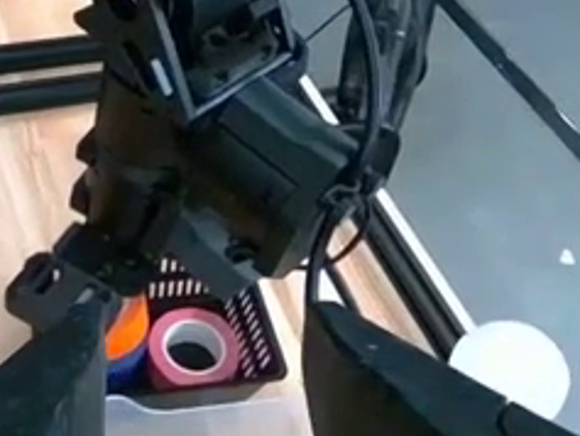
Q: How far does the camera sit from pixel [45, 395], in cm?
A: About 7.4 cm.
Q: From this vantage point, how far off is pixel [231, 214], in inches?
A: About 14.6 in.
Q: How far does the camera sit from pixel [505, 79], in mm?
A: About 2341 mm.
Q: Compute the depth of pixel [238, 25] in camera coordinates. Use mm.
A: About 350 mm.
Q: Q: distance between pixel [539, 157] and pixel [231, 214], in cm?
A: About 189.4 cm.
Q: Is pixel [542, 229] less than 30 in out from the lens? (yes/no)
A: No.
